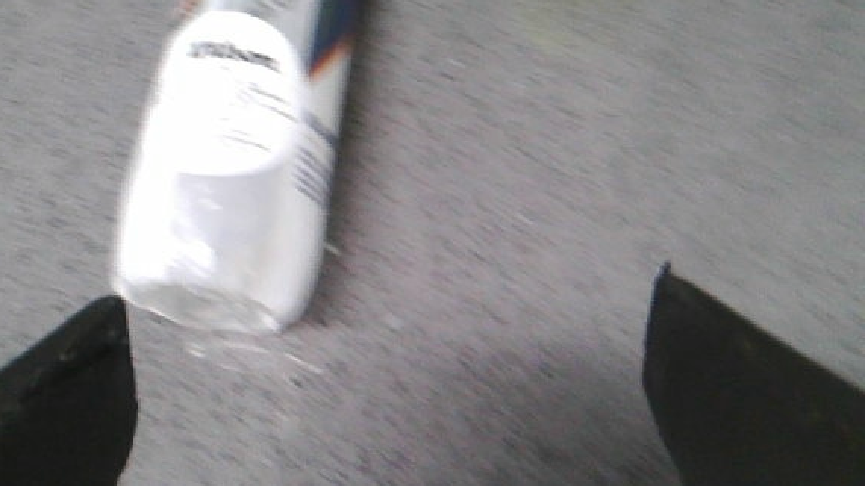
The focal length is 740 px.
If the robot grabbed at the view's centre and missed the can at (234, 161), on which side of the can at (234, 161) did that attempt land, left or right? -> Right.
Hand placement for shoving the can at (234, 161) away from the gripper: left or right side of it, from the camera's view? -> Right.
